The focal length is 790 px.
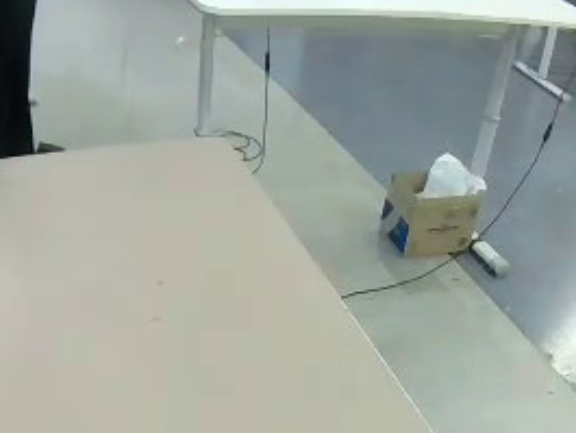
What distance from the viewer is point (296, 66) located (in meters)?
4.217

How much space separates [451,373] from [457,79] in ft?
8.283

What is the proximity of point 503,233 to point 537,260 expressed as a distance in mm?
186

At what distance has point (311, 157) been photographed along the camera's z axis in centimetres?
327.4

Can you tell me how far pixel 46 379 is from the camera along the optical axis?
652 millimetres

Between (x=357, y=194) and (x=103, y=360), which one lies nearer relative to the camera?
(x=103, y=360)

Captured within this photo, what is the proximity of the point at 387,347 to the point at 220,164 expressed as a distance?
1.349m

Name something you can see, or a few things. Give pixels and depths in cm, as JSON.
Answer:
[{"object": "cardboard box", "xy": [433, 212], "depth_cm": 259.9}]

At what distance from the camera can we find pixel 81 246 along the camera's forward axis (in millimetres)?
835

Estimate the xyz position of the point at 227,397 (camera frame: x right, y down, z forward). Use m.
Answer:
(-0.053, 0.156, 0.660)

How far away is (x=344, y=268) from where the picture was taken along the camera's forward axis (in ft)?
8.436

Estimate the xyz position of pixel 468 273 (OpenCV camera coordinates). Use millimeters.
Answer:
(621, 183, 2634)

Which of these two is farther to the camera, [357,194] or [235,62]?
[235,62]

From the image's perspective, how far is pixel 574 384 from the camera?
219.0 centimetres

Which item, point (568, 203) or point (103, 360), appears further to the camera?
point (568, 203)

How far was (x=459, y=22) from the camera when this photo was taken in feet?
6.386

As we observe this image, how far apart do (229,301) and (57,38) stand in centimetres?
389.4

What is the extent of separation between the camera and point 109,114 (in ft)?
11.151
